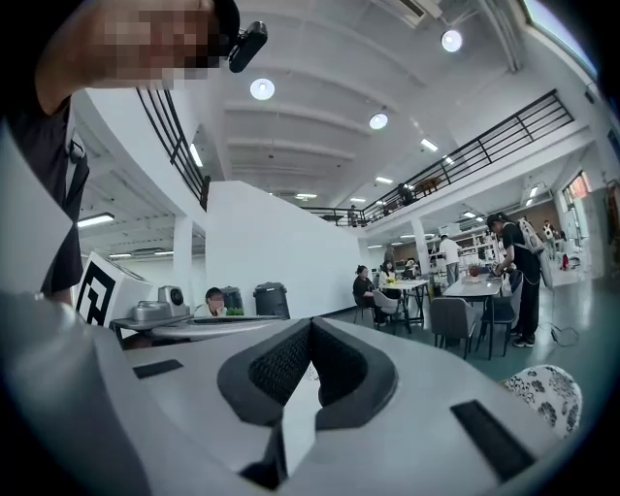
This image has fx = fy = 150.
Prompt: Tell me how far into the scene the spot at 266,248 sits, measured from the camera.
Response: 3.13 meters

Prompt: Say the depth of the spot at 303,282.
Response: 3.26 meters

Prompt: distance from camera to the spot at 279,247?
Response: 3.25 meters

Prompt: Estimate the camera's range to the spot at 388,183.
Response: 7.03 meters

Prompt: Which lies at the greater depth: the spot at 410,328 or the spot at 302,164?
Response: the spot at 302,164

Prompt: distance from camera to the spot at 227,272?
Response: 2.78 meters

